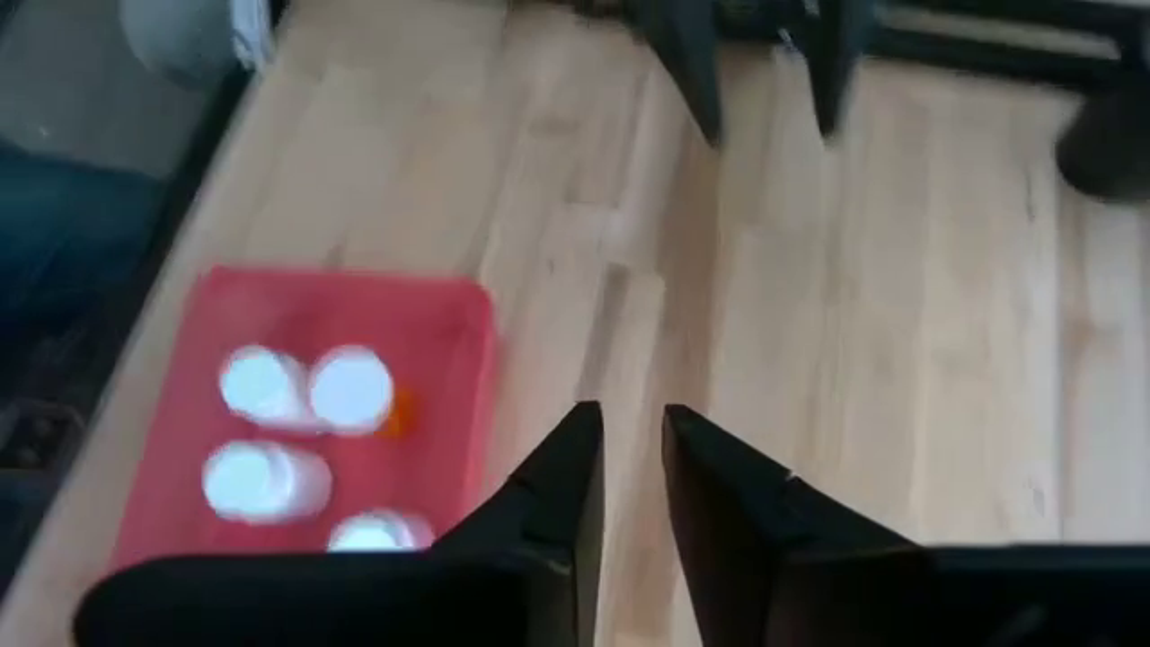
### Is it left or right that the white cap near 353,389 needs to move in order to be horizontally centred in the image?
right

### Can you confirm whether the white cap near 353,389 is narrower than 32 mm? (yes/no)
no

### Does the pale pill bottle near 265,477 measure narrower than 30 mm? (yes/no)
no

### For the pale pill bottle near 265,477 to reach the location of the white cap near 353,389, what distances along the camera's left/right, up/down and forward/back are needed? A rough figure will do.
right: 42 mm / up: 46 mm / forward: 15 mm

